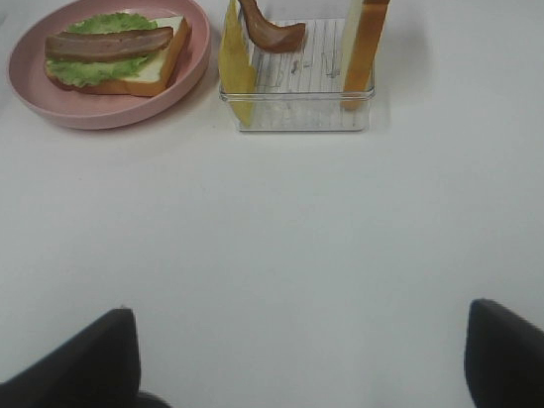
How big is the gap between the gripper tips and the bread at (151, 81)?
[A] 40.3 centimeters
[B] 67.4 centimeters
Answer: A
Relative to the claw's center line in the wrist camera, how far up or down is the lettuce at (73, 73)?
[A] down: 2.3 centimeters
[B] up: 2.3 centimeters
Answer: B
What's the left-right separation from the fingertips to the lettuce at (73, 73)?
[A] left: 20.6 centimeters
[B] right: 20.6 centimeters
Answer: A
Along the approach direction, how far is the lettuce at (73, 73) past the fingertips?
[A] 39.8 centimeters
[B] 77.1 centimeters
Answer: A
